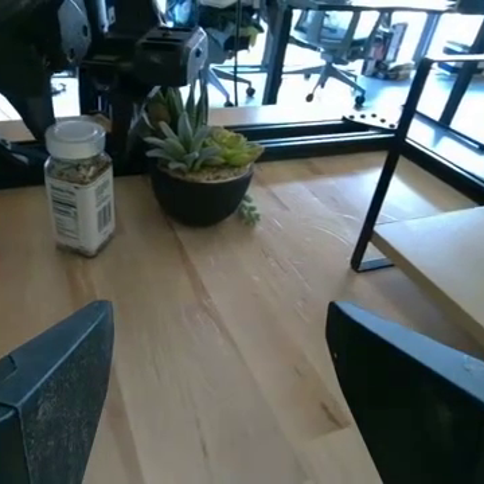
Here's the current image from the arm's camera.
Suppose a hand passes sideways just in front of the lens, blocking the white lid earlier than the potted plant. From which side, right or left, did it enter?
left
To get the potted plant sliding toward the white lid, which side of it do I hit, right or left, camera view?
right
If the robot's leftward approach in the camera view was meant to end in line with the jar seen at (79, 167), which error did it make, overshot or stopped short?
stopped short
Would the jar be in the half of this photo touching the neighbouring image if the neighbour went on the right?
no
